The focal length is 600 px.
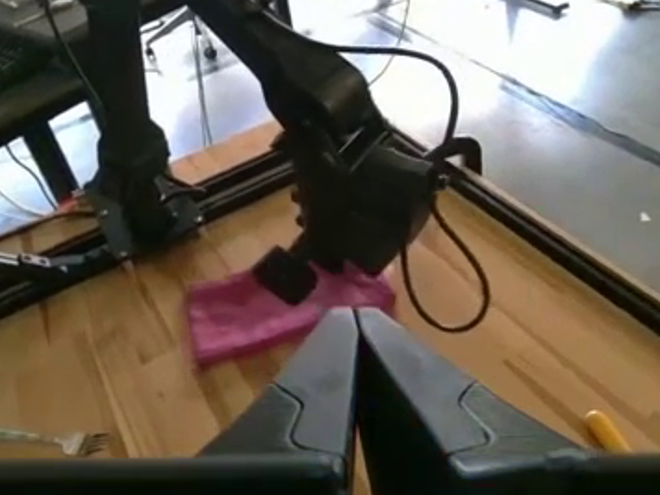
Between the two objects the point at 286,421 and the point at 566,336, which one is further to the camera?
the point at 566,336

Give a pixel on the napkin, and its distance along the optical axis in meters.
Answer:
(264, 319), 0.683 meters

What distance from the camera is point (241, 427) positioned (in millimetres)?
65

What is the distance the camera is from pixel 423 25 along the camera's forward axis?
3391 mm

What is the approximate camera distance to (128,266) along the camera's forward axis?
2.593 ft

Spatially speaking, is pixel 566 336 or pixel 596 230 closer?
pixel 566 336

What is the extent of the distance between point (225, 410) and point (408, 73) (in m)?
2.69

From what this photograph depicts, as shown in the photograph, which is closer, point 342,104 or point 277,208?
point 342,104

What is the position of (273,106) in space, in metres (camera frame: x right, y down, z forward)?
(-0.048, -0.119, 0.500)

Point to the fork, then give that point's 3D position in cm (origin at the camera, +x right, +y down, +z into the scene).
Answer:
(34, 438), at (-30.5, 19.7, 60.8)

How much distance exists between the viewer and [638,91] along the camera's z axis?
2550 mm

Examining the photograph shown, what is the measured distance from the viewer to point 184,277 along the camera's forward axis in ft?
2.50

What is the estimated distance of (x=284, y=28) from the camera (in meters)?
0.50

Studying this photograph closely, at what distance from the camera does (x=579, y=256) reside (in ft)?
2.25

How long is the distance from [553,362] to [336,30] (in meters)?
3.20

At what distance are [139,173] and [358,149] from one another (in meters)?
0.32

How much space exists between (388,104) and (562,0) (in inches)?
52.07

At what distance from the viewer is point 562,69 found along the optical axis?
2786mm

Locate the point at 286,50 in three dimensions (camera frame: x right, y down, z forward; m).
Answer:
(-0.036, -0.162, 0.489)
